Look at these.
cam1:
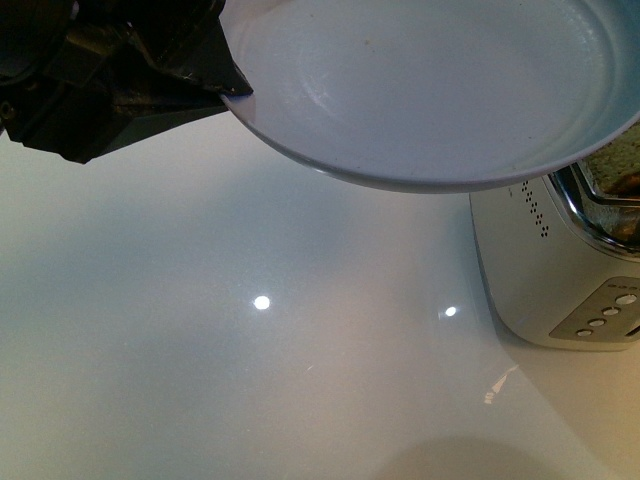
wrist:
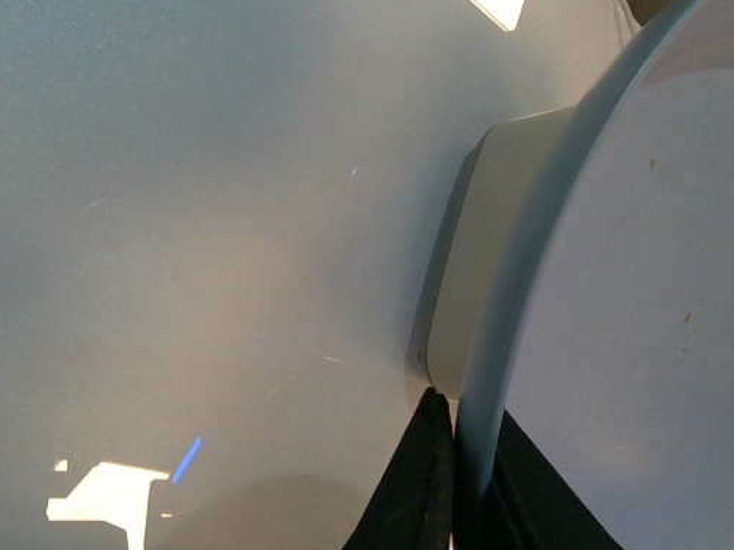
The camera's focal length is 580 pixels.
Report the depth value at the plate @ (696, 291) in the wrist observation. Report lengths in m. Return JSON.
{"value_m": 0.137}

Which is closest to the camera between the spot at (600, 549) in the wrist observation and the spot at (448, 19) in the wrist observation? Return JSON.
{"value": "spot at (600, 549) in the wrist observation"}

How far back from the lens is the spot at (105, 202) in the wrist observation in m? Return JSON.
{"value_m": 0.340}

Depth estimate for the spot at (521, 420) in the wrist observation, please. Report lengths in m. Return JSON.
{"value_m": 0.117}

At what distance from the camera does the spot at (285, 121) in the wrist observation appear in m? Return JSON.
{"value_m": 0.403}

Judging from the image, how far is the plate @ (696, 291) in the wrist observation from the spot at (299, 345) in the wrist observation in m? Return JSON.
{"value_m": 0.297}

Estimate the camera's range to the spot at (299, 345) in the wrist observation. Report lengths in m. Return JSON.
{"value_m": 0.402}

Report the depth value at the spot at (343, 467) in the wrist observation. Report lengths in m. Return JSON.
{"value_m": 0.419}

